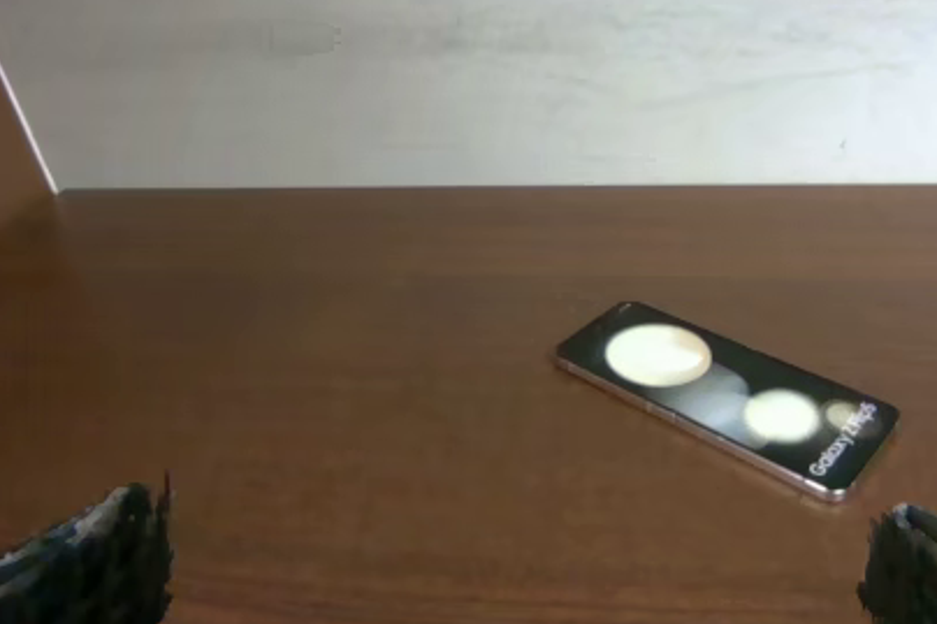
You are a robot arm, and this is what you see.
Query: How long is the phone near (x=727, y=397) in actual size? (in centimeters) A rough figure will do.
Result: Approximately 17 centimeters.
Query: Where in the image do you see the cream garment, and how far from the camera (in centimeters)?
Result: I can't tell, because I don't see any cream garment.
